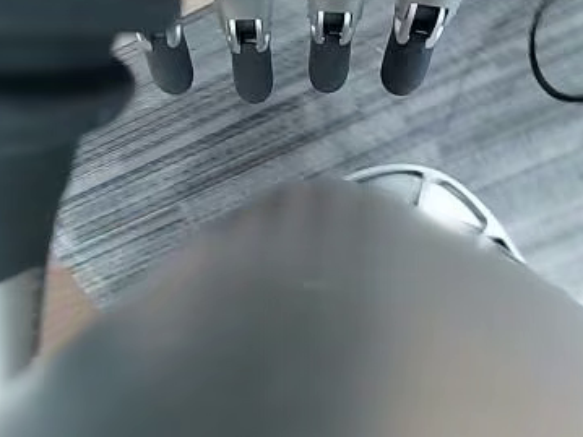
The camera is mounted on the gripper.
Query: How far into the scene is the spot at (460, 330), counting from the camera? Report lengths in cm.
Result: around 10.9cm
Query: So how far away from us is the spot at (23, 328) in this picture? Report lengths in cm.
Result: around 6.5cm
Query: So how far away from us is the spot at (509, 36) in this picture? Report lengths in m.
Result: around 0.630m
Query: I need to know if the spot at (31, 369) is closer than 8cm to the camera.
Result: no
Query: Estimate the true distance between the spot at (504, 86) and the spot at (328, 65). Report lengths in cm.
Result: around 50.8cm
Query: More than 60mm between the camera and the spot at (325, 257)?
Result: yes
